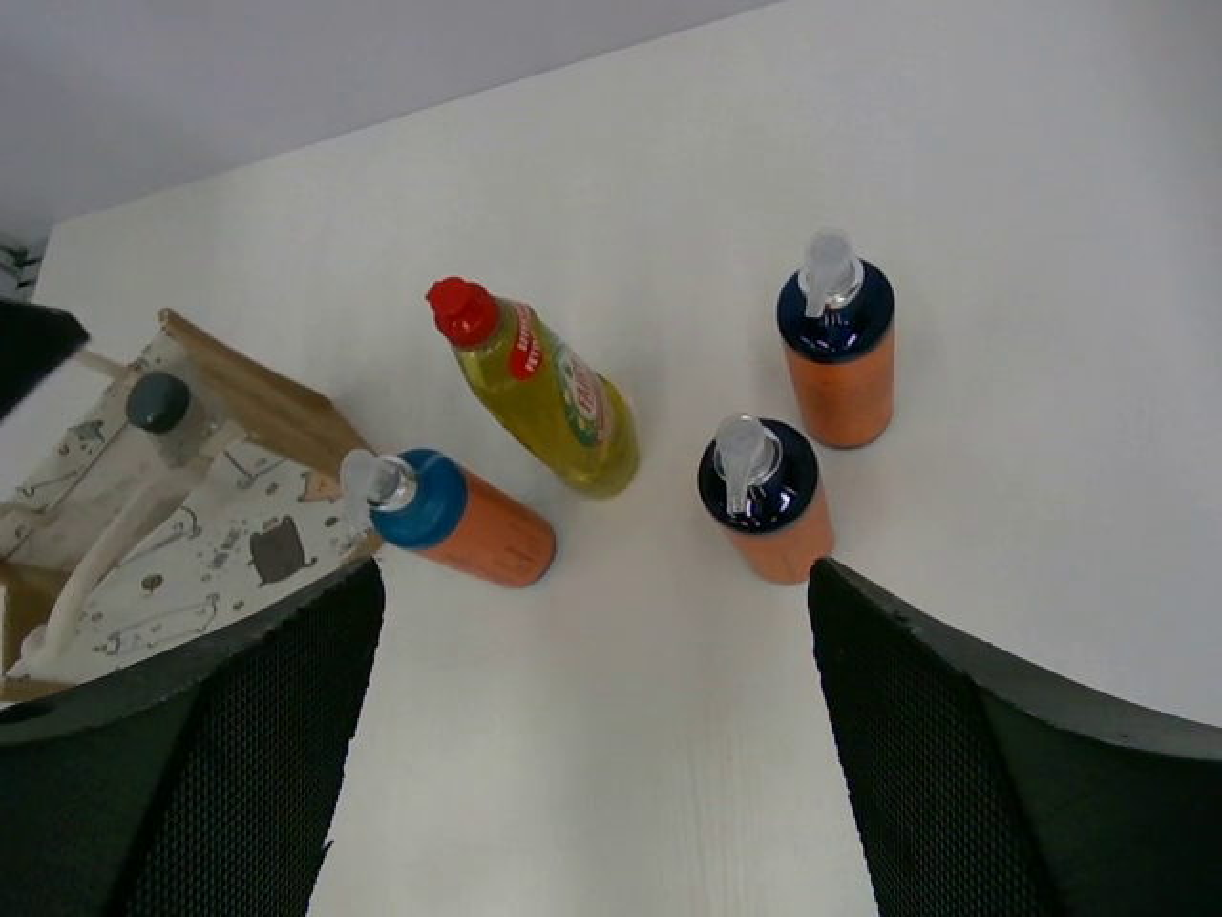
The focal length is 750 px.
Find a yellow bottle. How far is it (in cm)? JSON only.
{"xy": [537, 386], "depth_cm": 38.5}
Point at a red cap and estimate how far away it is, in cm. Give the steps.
Pixel: (464, 306)
Edges: (436, 283), (487, 335)
Size in the image = sqrt((487 - 436)^2 + (335 - 283)^2) = 73 px
Real size ≈ 3.3 cm
Distance from the camera = focal length * real size / size in the image = 750 * 3.3 / 73 = 33.9 cm
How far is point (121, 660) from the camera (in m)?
0.467
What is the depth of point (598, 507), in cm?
51.1
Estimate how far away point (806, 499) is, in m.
0.332
